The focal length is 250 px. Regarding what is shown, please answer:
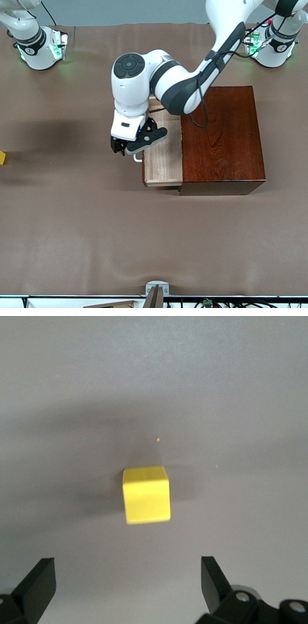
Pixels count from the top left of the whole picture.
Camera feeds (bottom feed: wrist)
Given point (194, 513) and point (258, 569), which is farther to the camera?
point (258, 569)

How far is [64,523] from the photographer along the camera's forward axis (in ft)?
1.054

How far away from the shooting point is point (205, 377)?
0.893 feet

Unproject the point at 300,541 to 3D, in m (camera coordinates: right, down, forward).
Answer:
(0.210, 0.103, 0.360)

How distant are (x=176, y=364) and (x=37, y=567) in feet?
0.755

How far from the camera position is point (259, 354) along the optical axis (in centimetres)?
26.8

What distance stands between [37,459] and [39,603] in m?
0.200

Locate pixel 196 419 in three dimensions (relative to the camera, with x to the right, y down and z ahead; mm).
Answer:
(48, -58, 288)

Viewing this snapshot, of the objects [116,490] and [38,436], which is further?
[116,490]

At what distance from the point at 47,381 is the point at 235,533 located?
0.999 ft

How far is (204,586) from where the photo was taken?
143 millimetres

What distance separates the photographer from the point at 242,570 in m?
0.371

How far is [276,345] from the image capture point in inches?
10.49

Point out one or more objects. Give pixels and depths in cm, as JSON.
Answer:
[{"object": "yellow block", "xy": [146, 494], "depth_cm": 26.3}]

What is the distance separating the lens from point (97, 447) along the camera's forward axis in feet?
0.951

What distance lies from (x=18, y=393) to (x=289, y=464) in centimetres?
33.0

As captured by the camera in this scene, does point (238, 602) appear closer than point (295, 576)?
Yes

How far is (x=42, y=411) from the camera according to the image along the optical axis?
271 millimetres
